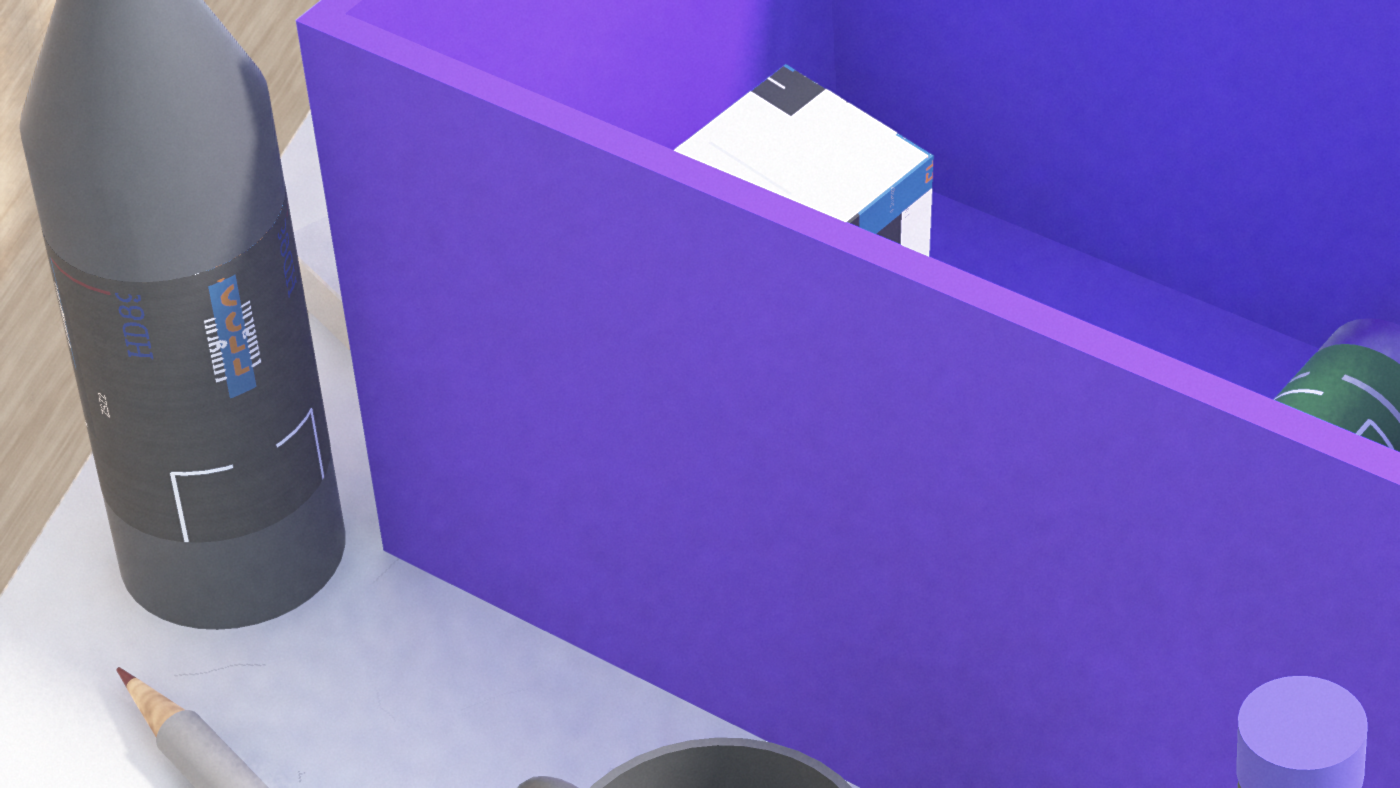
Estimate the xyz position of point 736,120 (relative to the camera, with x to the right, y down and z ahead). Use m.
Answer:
(0.012, -0.089, 1.311)

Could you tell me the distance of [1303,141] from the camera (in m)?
1.320

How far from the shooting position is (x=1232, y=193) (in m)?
1.355

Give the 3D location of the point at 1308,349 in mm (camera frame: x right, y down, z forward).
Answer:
(208, -15, 1373)

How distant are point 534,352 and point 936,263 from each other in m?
0.171

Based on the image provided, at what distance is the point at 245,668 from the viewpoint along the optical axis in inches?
51.08

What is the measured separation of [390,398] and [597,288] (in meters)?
0.129

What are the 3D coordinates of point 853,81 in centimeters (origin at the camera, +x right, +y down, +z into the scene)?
(5.5, -11.2, 144.1)

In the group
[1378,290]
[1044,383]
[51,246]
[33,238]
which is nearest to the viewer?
[1044,383]

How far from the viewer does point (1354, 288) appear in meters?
1.345

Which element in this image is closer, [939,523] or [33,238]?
[939,523]

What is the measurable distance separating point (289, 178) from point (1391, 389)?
43.1cm

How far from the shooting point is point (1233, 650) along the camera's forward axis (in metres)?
1.090

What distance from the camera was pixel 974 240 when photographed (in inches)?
56.20

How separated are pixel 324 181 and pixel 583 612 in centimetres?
16.5

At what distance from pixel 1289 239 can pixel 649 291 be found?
28.9cm

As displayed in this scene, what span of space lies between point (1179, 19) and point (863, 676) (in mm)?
263

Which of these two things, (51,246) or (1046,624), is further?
(51,246)

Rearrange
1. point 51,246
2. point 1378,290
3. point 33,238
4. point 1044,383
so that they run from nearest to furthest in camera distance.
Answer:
point 1044,383, point 51,246, point 1378,290, point 33,238

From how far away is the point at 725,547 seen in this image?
1.210 meters

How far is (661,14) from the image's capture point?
1332 millimetres

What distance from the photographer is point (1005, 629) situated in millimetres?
1148
